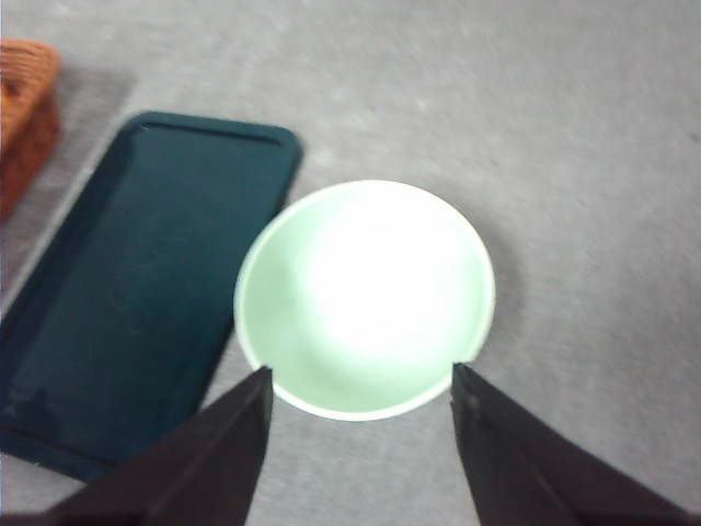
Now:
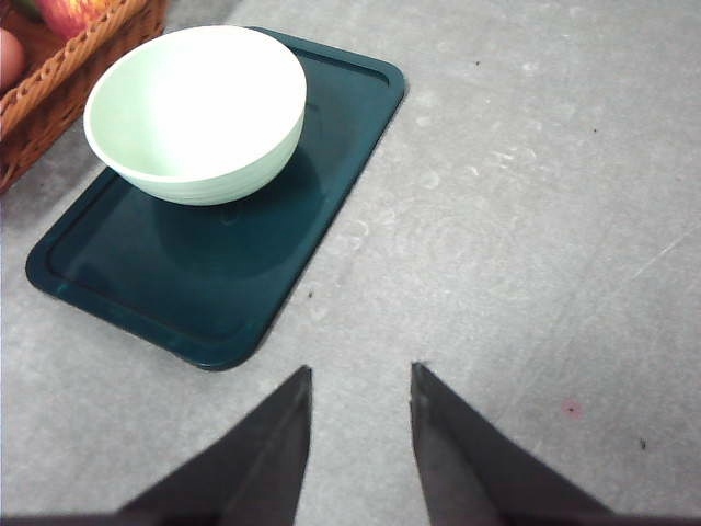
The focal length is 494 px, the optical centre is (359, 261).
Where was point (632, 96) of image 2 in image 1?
[531, 117]
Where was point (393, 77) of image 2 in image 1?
[287, 141]
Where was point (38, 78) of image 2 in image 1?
out of view
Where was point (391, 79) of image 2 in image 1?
[285, 144]
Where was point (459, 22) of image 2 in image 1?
[352, 65]
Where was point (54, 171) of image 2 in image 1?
out of view
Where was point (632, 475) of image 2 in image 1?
out of view
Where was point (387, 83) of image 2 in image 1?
[281, 149]
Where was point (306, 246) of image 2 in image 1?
[213, 345]
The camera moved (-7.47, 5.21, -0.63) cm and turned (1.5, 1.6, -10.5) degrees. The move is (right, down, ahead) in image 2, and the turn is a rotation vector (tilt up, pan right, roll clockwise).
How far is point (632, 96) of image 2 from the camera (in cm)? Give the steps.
Match in image 1: (531, 117)
Lens distortion: small
Without the rotation = (531, 117) rotated by (-1.5, -1.6, 10.5) degrees = (536, 164)
Disparity in x = 536 - 632 = -96 px
Pixels from centre = 536 - 359 = 177 px
Depth = (focal length × move right - pixels from centre × move ahead) / disparity = (494 × (-7.47) - 177 × (-0.63)) / (-96) = (-3690.18 - (-111.51)) / (-96) = -3578.67 / (-96) = 37.3 cm
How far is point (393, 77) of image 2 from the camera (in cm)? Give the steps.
Match in image 1: (287, 141)
Lens distortion: small
Without the rotation = (287, 141) rotated by (-1.5, -1.6, 10.5) degrees = (295, 142)
Disparity in x = 295 - 393 = -98 px
Pixels from centre = 295 - 359 = -64 px
Depth = (focal length × move right - pixels from centre × move ahead) / disparity = (494 × (-7.47) - (-64) × (-0.63)) / (-98) = (-3690.18 - 40.32) / (-98) = -3730.5 / (-98) = 38.1 cm
